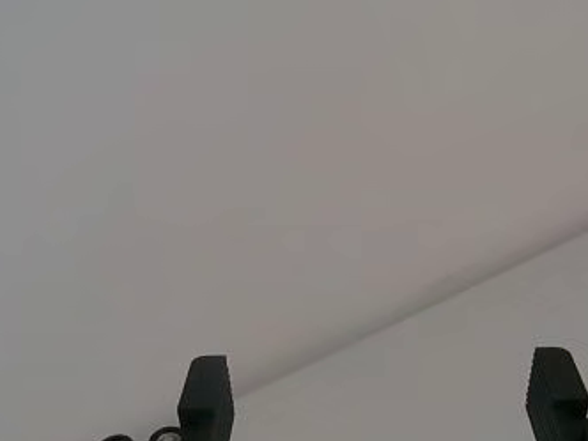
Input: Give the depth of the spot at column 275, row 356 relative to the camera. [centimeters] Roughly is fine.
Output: 40
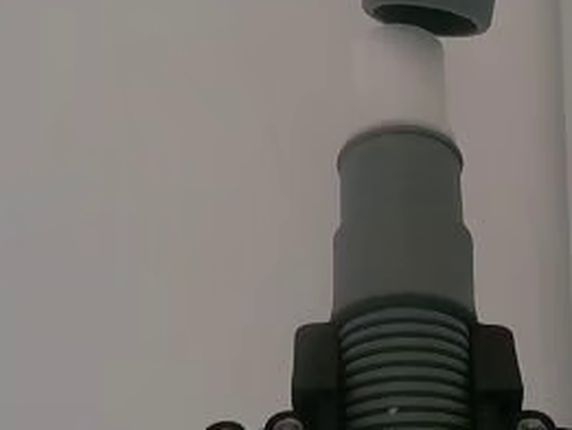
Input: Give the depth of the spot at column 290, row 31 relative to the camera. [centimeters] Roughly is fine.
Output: 41
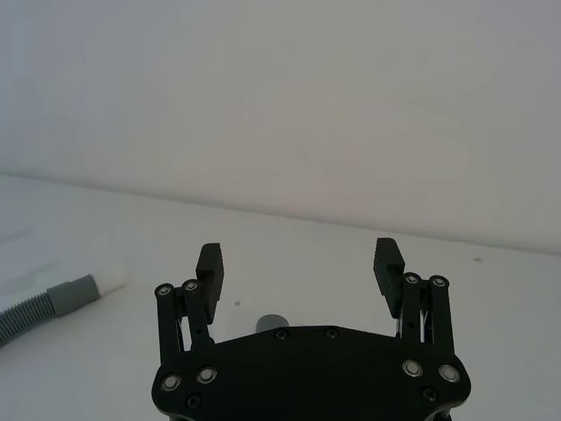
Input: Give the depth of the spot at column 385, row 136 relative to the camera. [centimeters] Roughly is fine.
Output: 40
